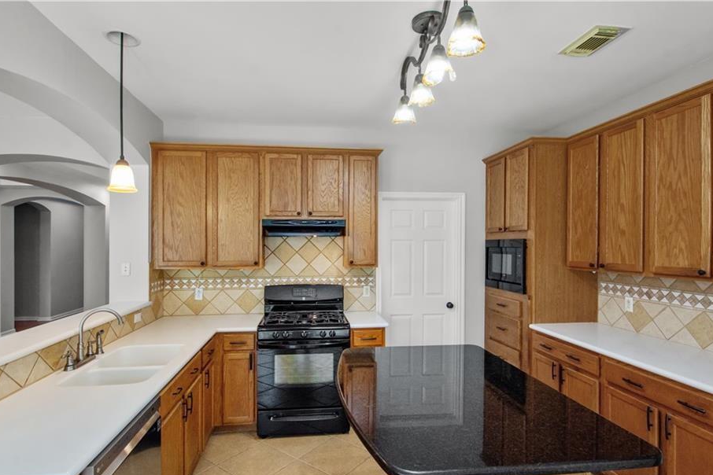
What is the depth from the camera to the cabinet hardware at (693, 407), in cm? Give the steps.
Edge pixels: (677, 401), (706, 412)
True size across the line of sight ≈ 15.3 cm
Size in pixels = √((706 - 677)² + (412 - 401)²) = 31 px
Focal length ≈ 380 px
Distance from the camera = focal length × true size / size in pixels = 380 × 15.3 / 31 = 187.5 cm
